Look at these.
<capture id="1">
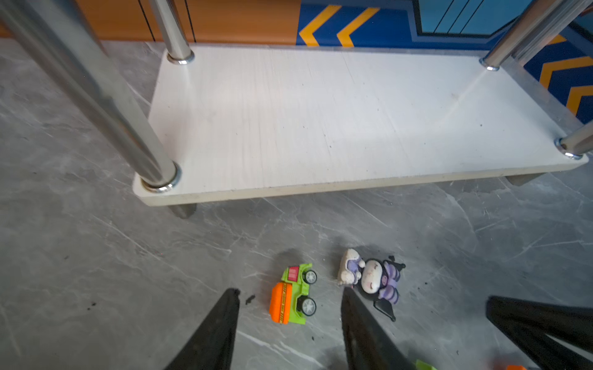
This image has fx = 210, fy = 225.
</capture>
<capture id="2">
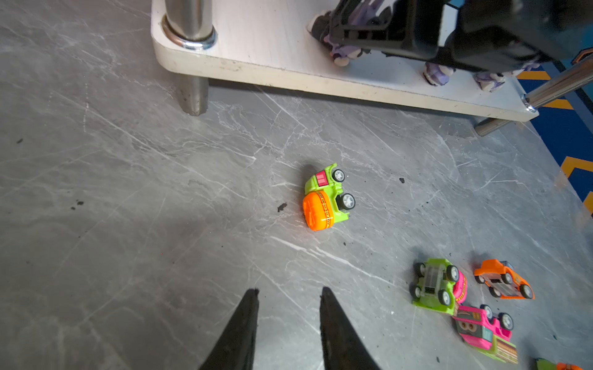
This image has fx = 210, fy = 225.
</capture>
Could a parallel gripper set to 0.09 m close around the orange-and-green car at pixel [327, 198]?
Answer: yes
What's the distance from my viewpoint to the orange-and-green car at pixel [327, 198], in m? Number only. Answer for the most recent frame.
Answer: 0.169
